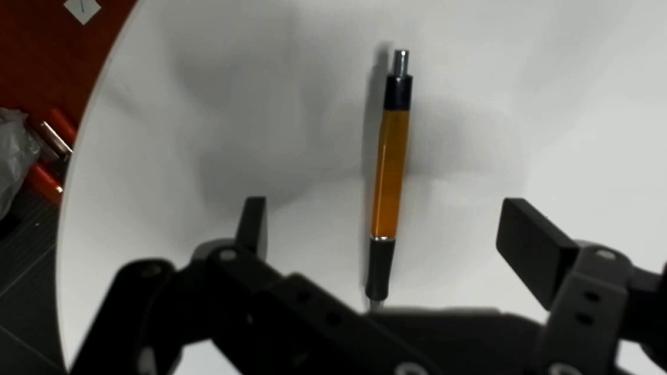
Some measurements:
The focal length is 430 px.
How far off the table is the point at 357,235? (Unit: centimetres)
Its height is 0.0 centimeters.
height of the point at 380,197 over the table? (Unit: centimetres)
It's 1.9 centimeters up.
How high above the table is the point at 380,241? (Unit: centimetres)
It's 1.8 centimeters up.
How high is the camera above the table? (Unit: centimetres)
It's 18.4 centimeters up.
